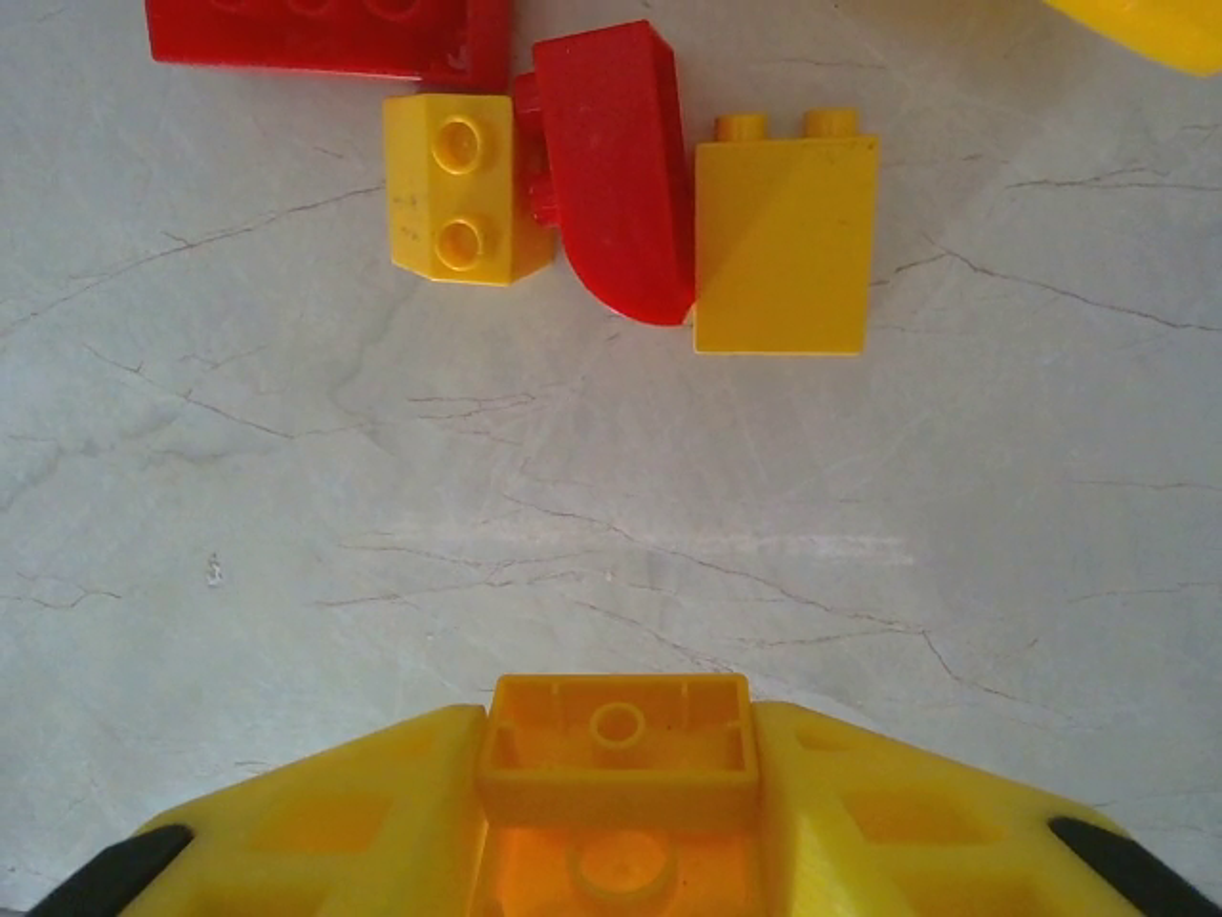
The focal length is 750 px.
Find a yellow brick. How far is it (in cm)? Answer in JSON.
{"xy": [464, 228], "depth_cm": 13.2}
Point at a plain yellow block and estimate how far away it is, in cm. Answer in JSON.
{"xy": [783, 205], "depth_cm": 13.3}
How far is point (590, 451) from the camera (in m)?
0.176
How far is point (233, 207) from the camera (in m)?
0.172
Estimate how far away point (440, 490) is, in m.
0.188
